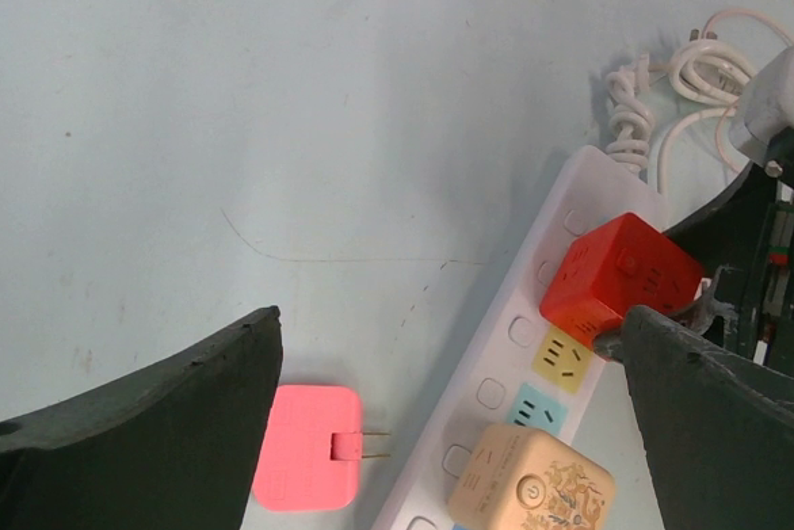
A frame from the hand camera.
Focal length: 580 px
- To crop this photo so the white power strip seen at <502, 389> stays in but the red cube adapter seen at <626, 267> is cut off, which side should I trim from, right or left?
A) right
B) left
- A)
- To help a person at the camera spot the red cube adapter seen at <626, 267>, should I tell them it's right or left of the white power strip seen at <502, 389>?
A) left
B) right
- B)
